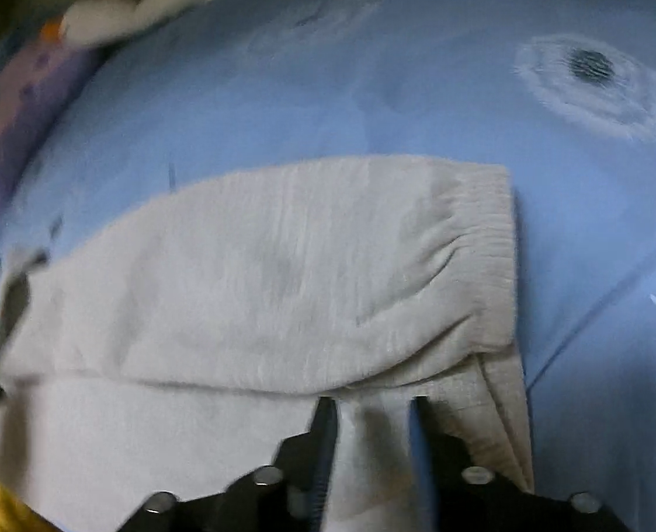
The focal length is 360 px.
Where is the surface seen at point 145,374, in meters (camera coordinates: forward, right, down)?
(0.181, -0.107, 0.058)

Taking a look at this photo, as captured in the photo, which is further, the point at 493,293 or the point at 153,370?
the point at 153,370

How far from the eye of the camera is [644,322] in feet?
0.389

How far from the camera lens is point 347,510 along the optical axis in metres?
0.123

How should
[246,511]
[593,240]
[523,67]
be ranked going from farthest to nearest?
[523,67] → [593,240] → [246,511]

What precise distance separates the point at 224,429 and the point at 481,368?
0.413 feet

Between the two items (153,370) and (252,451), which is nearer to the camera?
(252,451)

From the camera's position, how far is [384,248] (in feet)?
0.483

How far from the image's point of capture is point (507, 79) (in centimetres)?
21.9

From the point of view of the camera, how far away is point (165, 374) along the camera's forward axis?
17.5 centimetres

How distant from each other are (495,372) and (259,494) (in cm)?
10.8

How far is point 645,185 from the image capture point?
0.489 feet

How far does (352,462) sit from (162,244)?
155 millimetres

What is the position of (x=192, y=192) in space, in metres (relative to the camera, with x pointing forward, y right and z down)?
(0.198, -0.080, -0.045)

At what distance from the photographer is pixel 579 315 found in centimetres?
13.4

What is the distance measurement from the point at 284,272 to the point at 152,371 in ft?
0.324

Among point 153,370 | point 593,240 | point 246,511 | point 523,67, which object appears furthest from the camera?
point 523,67

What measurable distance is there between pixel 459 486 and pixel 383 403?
7.5 centimetres

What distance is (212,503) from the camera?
6.8 cm

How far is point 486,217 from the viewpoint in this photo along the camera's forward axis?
5.46 inches

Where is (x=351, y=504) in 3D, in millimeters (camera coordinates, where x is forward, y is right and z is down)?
(123, 7, 97)

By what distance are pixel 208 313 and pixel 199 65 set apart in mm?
397
